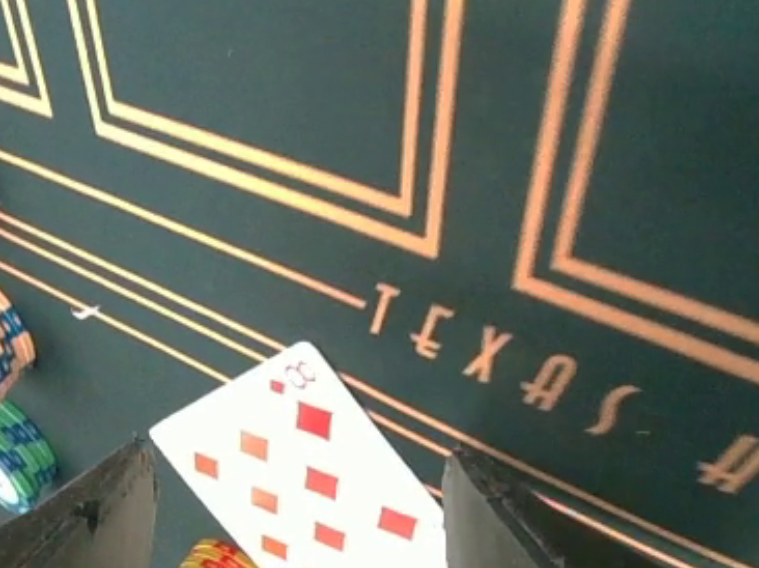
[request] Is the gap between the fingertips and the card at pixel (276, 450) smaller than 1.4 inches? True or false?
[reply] False.
